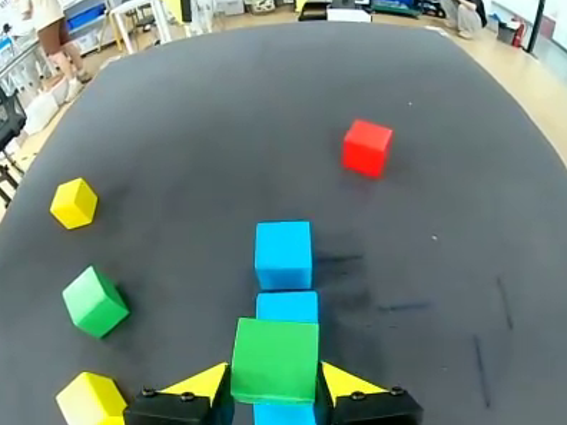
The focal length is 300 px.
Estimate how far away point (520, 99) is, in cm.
163.4
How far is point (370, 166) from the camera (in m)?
0.22
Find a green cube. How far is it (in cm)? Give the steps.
Location: (277, 361)
Edges: (231, 361), (318, 361)
Size in the image = 318 − 231 = 87 px
True size ≈ 3.0 cm
Distance = focal length × true size / size in the image = 300 × 3.0 / 87 = 10.3 cm
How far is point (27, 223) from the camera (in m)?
0.24
